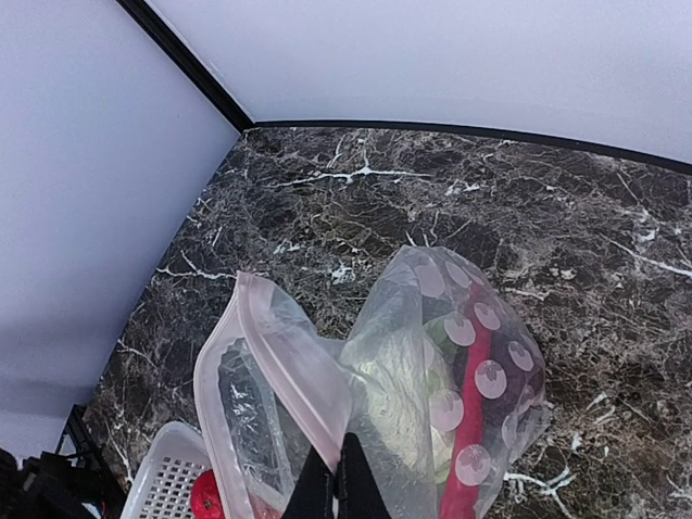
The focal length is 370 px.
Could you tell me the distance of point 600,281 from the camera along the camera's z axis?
313mm

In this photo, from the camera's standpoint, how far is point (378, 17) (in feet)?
1.308

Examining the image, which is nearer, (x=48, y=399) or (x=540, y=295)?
(x=540, y=295)

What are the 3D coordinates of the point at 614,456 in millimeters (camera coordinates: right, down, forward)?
(236, 171, 235)

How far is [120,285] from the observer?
0.646 meters

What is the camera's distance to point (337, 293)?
1.461ft

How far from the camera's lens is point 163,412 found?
0.478 m

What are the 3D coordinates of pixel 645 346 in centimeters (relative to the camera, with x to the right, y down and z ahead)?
(28.1, 8.1, 26.4)

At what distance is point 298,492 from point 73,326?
730 mm

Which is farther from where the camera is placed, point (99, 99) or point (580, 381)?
point (99, 99)

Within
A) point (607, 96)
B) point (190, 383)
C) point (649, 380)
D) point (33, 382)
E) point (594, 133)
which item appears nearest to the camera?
point (649, 380)

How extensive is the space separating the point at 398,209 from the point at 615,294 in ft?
0.908

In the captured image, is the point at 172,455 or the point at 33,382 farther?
the point at 33,382

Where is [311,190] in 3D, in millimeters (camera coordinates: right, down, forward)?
(-52, -104, 554)

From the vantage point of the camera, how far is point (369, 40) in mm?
440

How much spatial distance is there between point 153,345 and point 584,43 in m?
0.733

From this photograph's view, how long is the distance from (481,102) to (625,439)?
1.398 ft

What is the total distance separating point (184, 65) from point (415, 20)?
0.486 m

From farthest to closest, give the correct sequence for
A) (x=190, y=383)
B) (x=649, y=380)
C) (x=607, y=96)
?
(x=190, y=383)
(x=607, y=96)
(x=649, y=380)

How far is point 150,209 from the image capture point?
0.669 m

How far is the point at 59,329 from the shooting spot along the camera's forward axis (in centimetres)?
55.1

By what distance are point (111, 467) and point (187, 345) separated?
10.73 inches

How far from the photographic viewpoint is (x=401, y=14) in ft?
1.246
